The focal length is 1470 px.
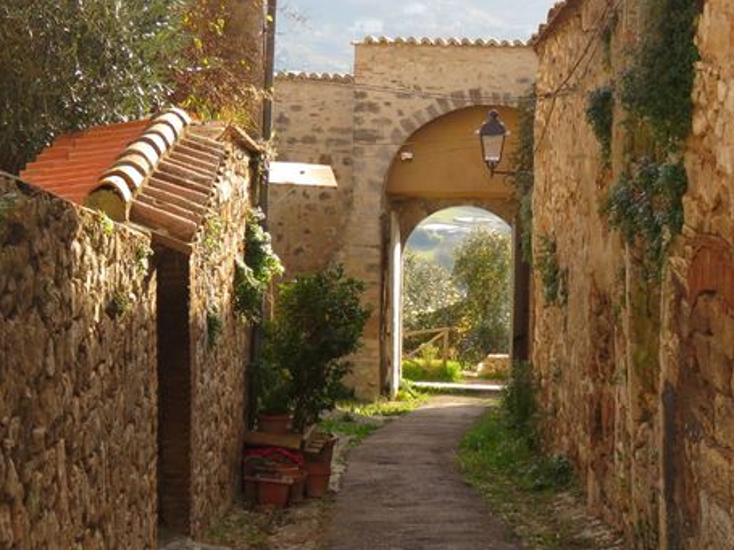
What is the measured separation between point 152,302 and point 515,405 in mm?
10115

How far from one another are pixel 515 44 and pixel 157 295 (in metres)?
16.7

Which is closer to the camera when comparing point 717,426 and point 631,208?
point 717,426

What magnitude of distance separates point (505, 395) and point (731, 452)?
1051cm

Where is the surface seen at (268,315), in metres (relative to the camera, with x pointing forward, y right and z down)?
(17.38, -1.16, 0.47)

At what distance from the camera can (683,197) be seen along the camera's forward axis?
9.83 m

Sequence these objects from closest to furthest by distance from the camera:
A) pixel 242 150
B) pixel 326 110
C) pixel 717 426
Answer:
pixel 717 426 → pixel 242 150 → pixel 326 110

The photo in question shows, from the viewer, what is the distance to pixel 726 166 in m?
8.80

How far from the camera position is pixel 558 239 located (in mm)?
15585

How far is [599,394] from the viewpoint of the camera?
42.3 ft

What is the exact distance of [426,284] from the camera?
43.2 m

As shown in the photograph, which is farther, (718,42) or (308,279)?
(308,279)

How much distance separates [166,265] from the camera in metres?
9.53

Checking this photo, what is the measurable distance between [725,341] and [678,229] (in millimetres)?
1369

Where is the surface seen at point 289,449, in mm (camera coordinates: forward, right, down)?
(13869, -723, 1629)

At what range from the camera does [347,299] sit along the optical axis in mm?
14865

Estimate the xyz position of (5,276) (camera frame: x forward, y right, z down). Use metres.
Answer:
(4.63, -1.13, 0.00)

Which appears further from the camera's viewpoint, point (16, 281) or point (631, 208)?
point (631, 208)

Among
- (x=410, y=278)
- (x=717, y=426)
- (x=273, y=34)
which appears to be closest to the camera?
(x=717, y=426)

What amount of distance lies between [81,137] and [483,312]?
2770cm

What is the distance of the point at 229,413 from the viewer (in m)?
12.6

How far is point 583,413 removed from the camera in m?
13.7

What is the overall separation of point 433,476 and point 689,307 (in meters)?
6.35
